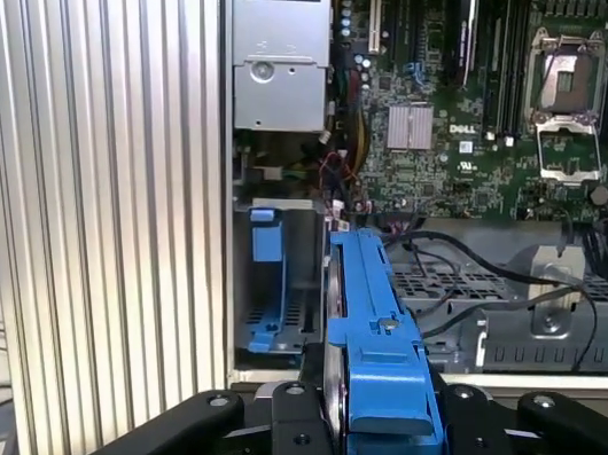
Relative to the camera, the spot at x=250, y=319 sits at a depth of 395 millimetres.
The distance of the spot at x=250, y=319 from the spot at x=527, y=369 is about 263 millimetres.
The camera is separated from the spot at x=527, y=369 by 417 millimetres.
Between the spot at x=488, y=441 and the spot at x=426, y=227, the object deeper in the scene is the spot at x=426, y=227.
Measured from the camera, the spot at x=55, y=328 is 558 millimetres away.
